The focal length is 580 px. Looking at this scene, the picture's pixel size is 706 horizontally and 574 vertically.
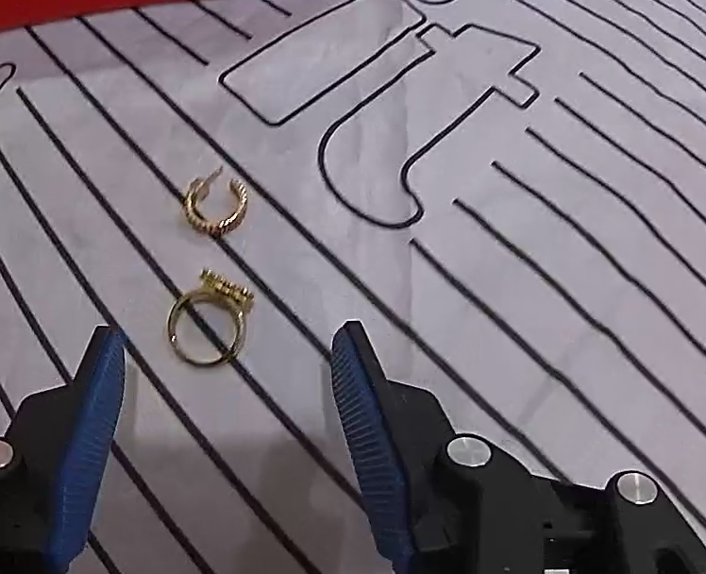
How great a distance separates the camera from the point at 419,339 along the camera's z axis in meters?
0.15

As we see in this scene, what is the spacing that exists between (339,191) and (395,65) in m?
0.05

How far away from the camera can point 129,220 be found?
158 millimetres

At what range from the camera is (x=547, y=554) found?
0.250ft

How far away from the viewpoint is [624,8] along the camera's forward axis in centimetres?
20.5

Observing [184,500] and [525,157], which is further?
[525,157]

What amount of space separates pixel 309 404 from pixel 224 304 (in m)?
0.04

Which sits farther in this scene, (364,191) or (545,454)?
(364,191)

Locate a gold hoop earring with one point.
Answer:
(217, 204)

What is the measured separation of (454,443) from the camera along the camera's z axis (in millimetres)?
85

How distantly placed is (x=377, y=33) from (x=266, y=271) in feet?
0.32

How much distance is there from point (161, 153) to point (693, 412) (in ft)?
0.57

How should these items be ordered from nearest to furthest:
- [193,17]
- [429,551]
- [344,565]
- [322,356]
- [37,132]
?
[429,551]
[344,565]
[322,356]
[37,132]
[193,17]

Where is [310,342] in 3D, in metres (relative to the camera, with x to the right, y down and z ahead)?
(-0.010, 0.014, 0.146)

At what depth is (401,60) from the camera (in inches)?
7.30

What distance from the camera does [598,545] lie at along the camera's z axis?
7.4 cm

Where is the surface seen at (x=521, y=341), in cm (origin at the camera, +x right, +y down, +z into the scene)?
(4.4, 1.5, 14.7)

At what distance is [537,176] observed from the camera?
16.8cm

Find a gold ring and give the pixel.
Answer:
(208, 327)
